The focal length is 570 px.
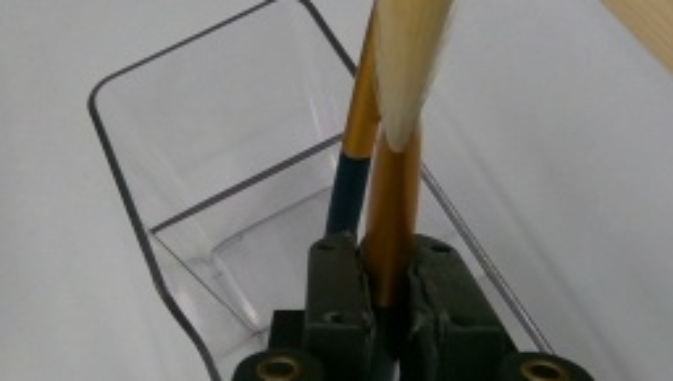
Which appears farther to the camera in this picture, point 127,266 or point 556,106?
point 556,106

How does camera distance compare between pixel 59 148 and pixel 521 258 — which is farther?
pixel 59 148

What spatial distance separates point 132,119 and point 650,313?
0.614 ft

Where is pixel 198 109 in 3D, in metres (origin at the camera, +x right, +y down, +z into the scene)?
(-0.040, -0.023, 0.165)

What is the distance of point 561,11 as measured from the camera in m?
0.278

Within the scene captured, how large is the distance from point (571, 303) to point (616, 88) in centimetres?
10.4

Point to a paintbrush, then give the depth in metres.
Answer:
[393, 203], 0.092 metres

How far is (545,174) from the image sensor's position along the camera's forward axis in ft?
0.780

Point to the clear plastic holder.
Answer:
(159, 229)

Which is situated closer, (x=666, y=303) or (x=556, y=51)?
(x=666, y=303)

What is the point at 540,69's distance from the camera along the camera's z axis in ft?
0.865

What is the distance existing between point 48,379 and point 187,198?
88 mm

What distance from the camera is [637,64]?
10.31 inches

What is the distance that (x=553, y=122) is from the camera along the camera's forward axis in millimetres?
250

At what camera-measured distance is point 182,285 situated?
22.4 centimetres

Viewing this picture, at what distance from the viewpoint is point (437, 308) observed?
0.078 m

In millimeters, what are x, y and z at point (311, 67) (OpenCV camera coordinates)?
(-7, -35, 168)

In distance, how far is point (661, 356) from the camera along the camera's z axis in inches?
7.77

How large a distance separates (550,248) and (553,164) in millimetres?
38
